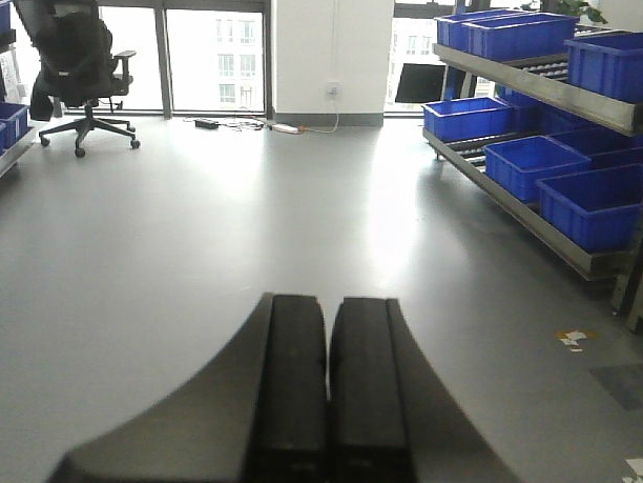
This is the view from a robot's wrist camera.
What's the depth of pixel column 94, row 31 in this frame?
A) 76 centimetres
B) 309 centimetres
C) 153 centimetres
B
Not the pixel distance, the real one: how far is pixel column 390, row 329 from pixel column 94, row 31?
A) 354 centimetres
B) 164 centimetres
A
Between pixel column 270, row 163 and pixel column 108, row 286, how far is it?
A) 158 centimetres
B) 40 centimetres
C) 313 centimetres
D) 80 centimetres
A
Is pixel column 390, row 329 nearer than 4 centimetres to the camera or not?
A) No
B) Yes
A
